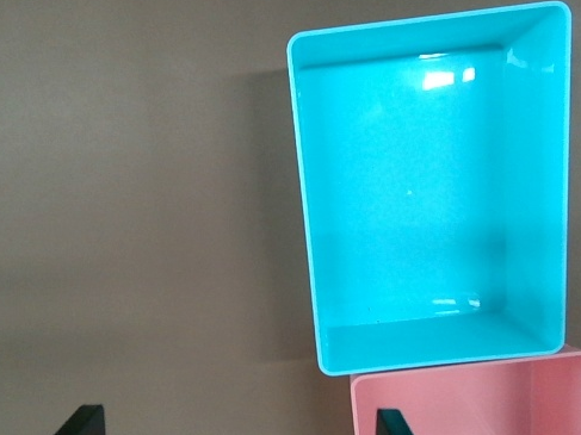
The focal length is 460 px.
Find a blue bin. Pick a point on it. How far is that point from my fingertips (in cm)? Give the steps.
Where the fingertips would meet: pixel (244, 418), depth ≈ 16.4 cm
Blue bin: pixel (432, 118), depth ≈ 50.3 cm
Forward = object depth − fingertip depth = 50.3 − 16.4 = 33.9 cm
Right of the fingertips ≈ 18.3 cm
Down from the fingertips ≈ -20.5 cm
Total distance = √(forward² + right² + down²) = √(33.9² + 18.3² + (-20.5)²) = 43.6 cm
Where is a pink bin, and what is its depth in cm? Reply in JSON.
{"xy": [512, 421], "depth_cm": 57.3}
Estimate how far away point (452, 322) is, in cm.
53.3
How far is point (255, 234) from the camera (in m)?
0.533
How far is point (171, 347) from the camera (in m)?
0.564
